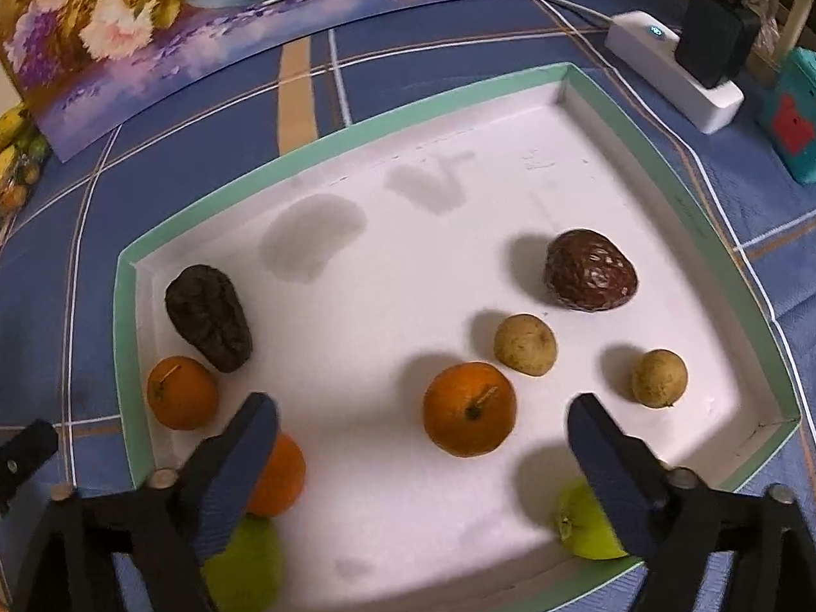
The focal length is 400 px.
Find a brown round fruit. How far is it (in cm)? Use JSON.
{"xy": [523, 342], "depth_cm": 14.8}
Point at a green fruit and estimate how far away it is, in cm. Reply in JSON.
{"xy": [244, 575], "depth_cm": 11.2}
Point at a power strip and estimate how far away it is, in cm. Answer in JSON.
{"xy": [637, 38], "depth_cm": 22.0}
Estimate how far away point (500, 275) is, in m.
0.18
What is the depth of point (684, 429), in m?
0.14
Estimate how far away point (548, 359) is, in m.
0.15
